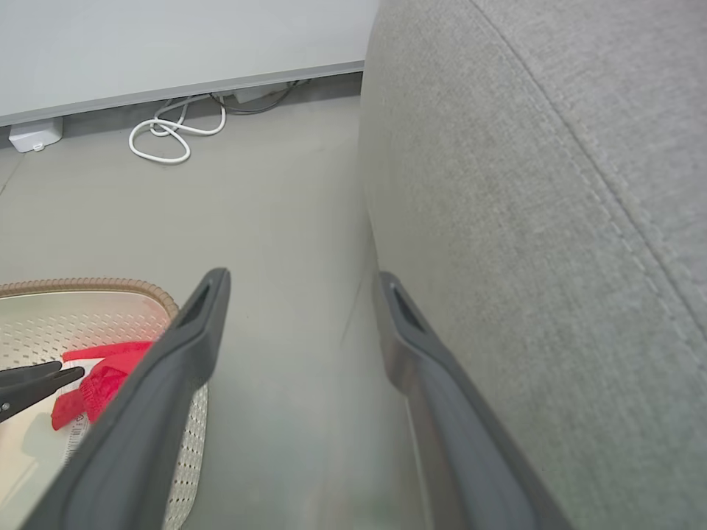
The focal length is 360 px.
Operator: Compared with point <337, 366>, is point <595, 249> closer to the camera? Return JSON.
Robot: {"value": true}
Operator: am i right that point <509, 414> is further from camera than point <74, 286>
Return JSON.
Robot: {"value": false}
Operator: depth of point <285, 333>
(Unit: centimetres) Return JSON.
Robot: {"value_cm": 45}
